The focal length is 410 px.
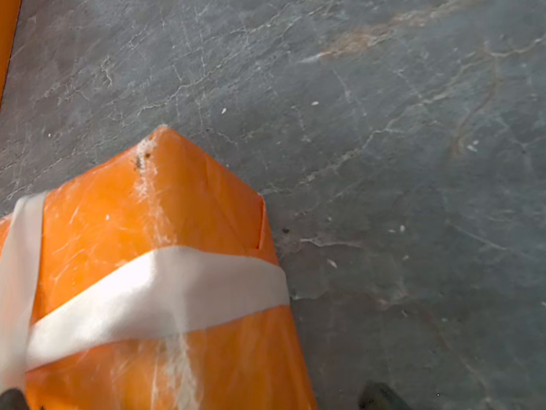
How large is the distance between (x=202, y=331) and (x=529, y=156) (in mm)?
123

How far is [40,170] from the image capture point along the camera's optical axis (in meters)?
0.252

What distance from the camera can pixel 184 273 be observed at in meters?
0.106

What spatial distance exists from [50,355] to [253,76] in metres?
0.147

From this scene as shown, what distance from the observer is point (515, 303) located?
14.8 cm

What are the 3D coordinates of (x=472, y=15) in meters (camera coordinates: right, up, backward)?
(0.075, 0.069, -0.172)

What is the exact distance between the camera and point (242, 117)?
0.659ft

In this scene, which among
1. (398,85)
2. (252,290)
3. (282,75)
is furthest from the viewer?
(282,75)

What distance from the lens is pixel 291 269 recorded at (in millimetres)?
176

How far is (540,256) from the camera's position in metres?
0.149

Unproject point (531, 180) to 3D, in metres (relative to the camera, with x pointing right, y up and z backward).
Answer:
(0.083, 0.008, -0.154)

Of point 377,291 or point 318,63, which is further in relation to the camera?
point 318,63

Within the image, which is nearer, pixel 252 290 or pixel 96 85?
pixel 252 290

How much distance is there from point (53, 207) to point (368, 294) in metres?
0.116

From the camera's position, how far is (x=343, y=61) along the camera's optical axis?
0.615 feet

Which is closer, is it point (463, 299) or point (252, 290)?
point (252, 290)

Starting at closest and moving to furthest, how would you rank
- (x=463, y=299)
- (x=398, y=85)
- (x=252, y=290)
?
1. (x=252, y=290)
2. (x=463, y=299)
3. (x=398, y=85)

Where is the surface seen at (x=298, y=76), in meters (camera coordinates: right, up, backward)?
(0.010, 0.056, -0.194)

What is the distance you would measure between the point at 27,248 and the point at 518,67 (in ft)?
0.587

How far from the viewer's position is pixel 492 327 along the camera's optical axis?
0.149 meters

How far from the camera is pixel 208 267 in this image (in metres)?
0.113

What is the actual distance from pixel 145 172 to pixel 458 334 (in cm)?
11.4

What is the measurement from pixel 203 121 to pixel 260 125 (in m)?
0.033
